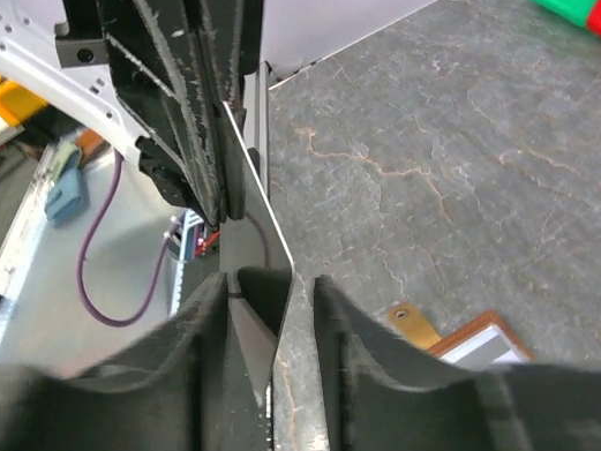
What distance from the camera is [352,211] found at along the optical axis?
0.464m

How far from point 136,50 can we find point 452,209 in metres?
0.325

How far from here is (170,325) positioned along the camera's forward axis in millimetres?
98

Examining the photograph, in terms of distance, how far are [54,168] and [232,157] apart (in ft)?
2.857

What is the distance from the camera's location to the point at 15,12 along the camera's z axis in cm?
40.0

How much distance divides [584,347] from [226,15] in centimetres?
30.4

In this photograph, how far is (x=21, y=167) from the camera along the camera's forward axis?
124.74 inches

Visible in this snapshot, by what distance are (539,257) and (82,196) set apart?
0.699 m

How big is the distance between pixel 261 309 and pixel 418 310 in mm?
263

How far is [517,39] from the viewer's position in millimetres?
490

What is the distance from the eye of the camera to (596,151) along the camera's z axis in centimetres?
37.5

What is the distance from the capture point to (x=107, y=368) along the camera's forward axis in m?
0.072

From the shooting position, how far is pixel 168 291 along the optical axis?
52.5 cm

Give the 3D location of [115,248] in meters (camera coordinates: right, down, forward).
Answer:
(-0.265, 0.033, 0.634)

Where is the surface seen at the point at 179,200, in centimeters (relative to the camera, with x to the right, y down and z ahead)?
(-12.6, -2.6, 46.3)

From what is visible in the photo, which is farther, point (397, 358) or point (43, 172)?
point (43, 172)

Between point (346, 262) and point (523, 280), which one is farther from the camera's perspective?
point (346, 262)

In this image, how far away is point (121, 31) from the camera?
0.502ft

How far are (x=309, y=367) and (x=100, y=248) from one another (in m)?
0.415

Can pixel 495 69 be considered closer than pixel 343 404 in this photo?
No

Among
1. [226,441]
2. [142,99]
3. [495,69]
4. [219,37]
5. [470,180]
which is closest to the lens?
[219,37]

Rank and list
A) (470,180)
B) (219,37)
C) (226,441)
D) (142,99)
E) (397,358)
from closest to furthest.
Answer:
(397,358) → (219,37) → (142,99) → (226,441) → (470,180)

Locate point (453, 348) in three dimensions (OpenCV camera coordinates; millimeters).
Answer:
(110, 89, 329)
